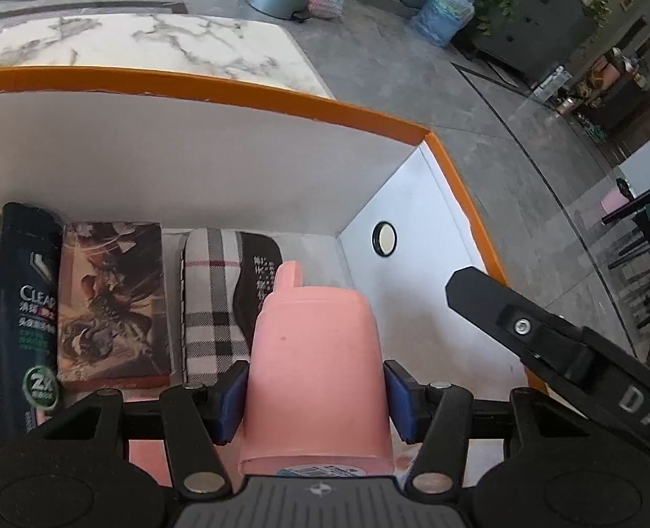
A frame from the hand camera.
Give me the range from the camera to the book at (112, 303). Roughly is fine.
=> Roughly 17 cm from the viewpoint.
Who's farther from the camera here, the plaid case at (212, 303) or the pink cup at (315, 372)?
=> The plaid case is further away.
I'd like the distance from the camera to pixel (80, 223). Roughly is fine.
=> Its depth is about 18 cm.
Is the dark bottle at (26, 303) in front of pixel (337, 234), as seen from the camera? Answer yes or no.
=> yes
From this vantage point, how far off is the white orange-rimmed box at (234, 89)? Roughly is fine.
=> I'd say 15 cm.
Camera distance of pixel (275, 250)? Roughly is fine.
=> Close to 24 cm.
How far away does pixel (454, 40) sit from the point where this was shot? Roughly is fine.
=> Roughly 227 cm.
